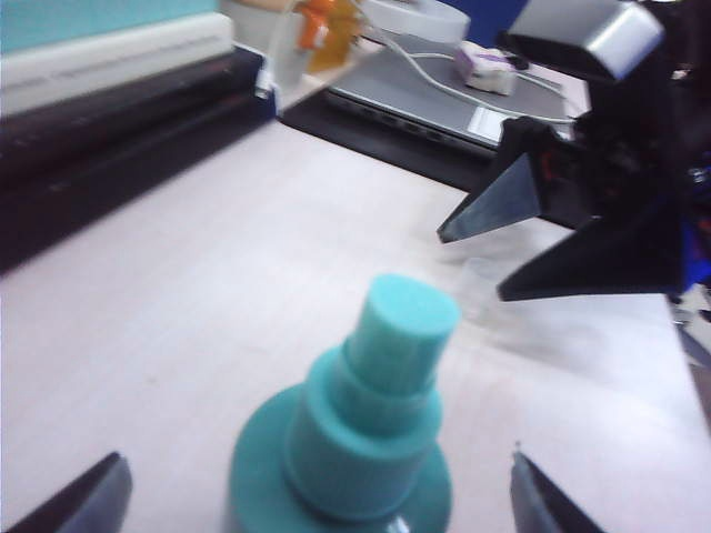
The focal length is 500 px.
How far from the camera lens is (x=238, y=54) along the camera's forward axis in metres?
0.36

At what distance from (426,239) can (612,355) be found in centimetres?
12.2

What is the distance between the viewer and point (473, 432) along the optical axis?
0.667 ft

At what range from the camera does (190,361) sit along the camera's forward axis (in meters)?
0.20

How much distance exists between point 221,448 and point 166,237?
123 mm

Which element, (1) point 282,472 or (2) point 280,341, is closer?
(1) point 282,472

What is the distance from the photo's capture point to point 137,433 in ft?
0.55

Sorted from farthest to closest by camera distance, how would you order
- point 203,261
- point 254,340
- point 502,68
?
point 502,68 > point 203,261 > point 254,340

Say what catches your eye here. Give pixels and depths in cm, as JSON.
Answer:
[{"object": "laptop", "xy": [443, 98], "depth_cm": 48.1}, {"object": "sprayer", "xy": [372, 422], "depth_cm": 8.4}]

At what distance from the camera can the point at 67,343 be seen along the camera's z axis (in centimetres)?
18.9

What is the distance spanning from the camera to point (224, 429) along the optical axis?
6.96 inches

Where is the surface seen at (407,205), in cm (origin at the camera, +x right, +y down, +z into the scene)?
(2.9, -4.2, 34.1)

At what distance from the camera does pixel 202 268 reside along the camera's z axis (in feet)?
0.79

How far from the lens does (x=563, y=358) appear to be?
0.835 feet

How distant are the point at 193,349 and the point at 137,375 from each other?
2.3 cm

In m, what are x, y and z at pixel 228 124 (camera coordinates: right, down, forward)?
(-0.093, -0.097, 0.344)

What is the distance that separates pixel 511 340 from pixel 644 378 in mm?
71

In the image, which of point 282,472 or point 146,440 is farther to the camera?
point 146,440
